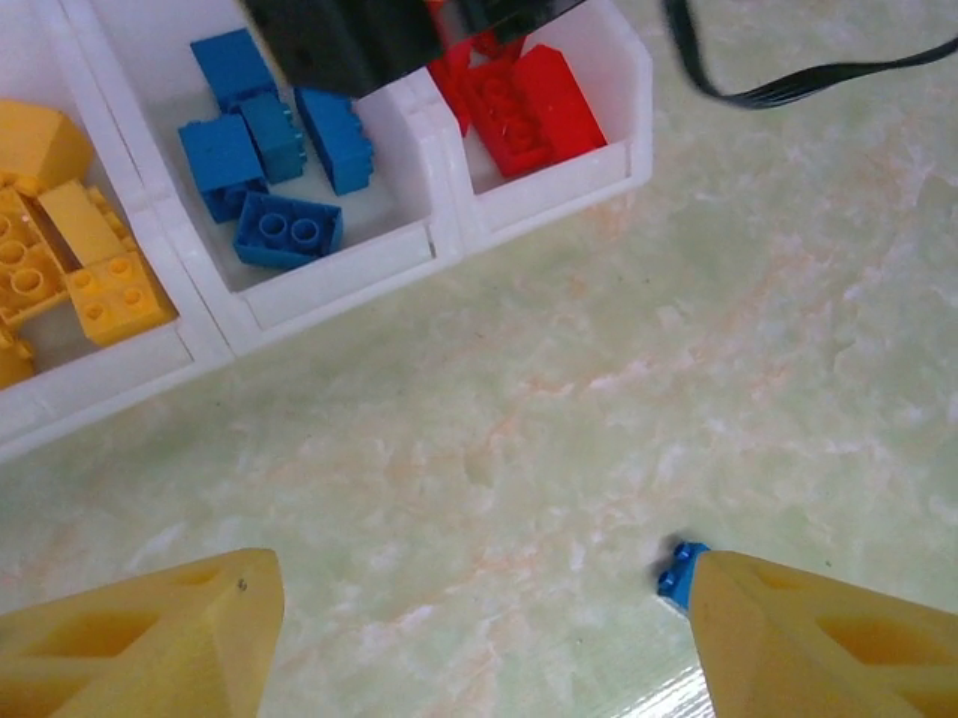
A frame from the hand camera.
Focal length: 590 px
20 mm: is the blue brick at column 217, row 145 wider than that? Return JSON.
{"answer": true}

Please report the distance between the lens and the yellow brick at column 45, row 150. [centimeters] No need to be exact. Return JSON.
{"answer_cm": 28}

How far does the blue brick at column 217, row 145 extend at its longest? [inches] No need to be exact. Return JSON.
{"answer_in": 2}

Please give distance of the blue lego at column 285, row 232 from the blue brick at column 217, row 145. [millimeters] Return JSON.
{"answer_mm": 54}

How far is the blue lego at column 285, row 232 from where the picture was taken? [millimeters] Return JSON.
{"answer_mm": 293}

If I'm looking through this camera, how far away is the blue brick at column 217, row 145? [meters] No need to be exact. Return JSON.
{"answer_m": 0.29}

